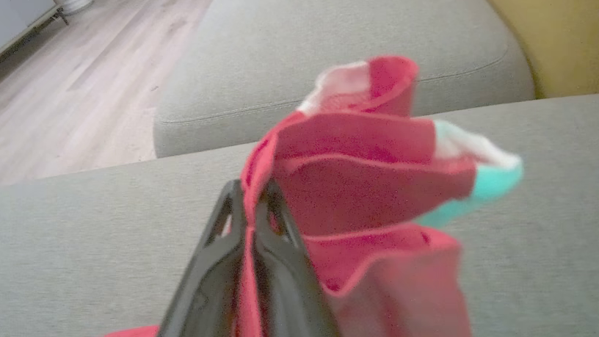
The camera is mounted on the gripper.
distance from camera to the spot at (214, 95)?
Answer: Estimated at 54.6 centimetres.
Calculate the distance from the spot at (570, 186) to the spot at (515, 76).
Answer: About 26.0 centimetres apart.
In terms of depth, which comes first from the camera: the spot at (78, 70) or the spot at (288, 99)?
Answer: The spot at (288, 99), I think.
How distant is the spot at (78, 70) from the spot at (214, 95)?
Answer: Around 171.1 centimetres.
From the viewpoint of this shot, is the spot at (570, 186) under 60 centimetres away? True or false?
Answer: True
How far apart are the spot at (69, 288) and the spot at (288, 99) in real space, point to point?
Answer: Somewhere around 35.4 centimetres.
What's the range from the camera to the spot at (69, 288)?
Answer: Around 28.7 centimetres.
